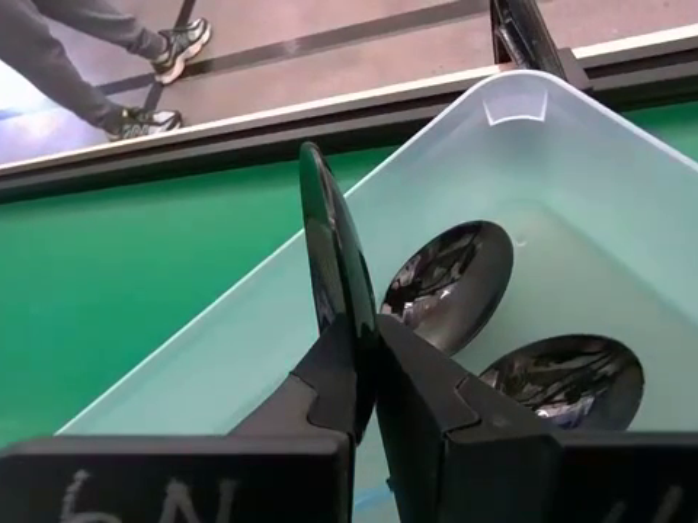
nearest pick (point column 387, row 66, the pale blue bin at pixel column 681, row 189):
the pale blue bin at pixel column 681, row 189
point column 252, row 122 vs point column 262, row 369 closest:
point column 262, row 369
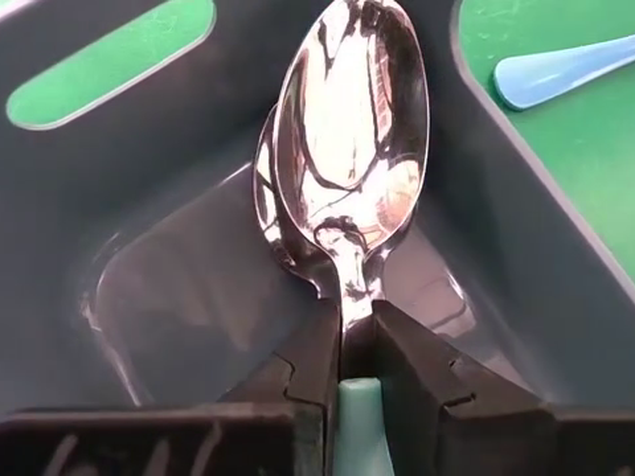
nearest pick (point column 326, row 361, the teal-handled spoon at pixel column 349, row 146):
point column 326, row 361
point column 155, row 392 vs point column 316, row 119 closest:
point column 316, row 119
